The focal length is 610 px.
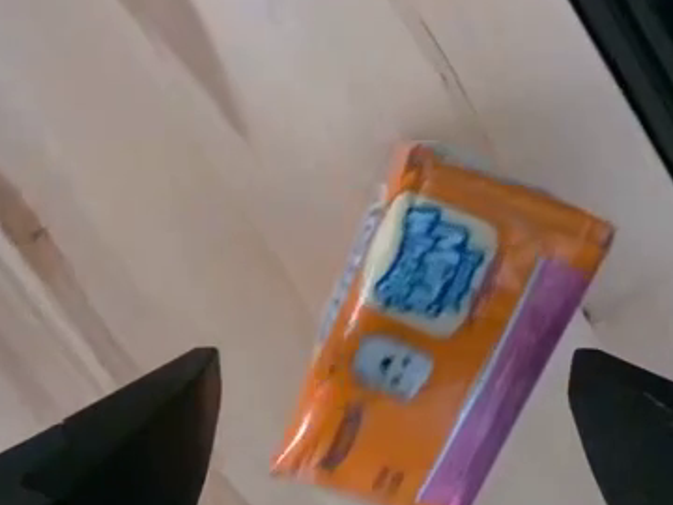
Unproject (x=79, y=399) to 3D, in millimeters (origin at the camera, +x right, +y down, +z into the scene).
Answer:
(-110, 63, 260)

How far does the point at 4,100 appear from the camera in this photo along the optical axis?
240 mm

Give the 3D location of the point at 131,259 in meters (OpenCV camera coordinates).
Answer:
(-0.083, 0.003, 0.246)

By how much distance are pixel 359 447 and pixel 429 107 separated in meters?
0.14

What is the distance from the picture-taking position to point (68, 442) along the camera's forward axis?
0.07 m

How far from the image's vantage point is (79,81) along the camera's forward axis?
0.774 feet

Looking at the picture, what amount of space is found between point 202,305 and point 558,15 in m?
0.17

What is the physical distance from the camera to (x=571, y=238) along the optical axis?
0.11 meters

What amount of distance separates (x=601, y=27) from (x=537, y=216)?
141mm

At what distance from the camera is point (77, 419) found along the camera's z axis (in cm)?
7.5

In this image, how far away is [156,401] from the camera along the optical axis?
8.1 centimetres

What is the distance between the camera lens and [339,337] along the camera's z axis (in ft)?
0.38

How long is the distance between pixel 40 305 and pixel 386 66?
171 millimetres

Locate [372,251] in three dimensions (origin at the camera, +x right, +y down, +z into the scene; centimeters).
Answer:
(0.7, 0.0, 11.2)

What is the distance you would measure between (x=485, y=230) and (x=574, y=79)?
13.8 cm

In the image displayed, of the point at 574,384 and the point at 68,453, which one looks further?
the point at 574,384

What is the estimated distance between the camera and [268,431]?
0.25 metres

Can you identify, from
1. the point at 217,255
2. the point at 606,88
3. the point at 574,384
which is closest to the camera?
the point at 574,384

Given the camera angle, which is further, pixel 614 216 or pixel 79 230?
pixel 79 230

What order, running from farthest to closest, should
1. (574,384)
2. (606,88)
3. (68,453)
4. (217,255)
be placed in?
(217,255), (606,88), (574,384), (68,453)

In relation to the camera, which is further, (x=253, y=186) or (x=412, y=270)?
(x=253, y=186)

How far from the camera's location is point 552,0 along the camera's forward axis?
0.705 feet

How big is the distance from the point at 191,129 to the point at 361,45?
0.235 ft
